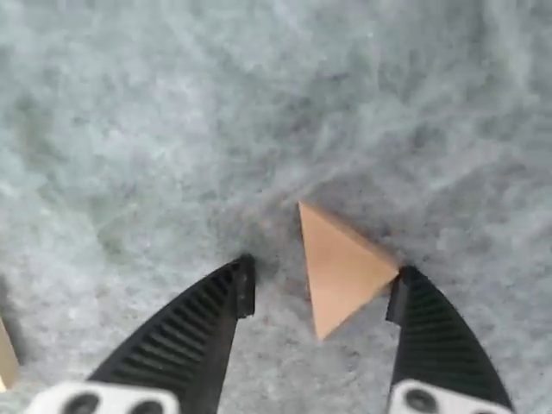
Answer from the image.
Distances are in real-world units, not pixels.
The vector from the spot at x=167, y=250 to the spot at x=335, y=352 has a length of 6.7 cm.
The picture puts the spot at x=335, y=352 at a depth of 13.4 cm.
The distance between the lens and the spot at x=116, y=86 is 9.7 cm.
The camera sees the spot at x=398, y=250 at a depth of 11.5 cm.
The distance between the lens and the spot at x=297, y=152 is 10.2 cm.
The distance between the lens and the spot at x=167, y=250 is 11.8 cm.
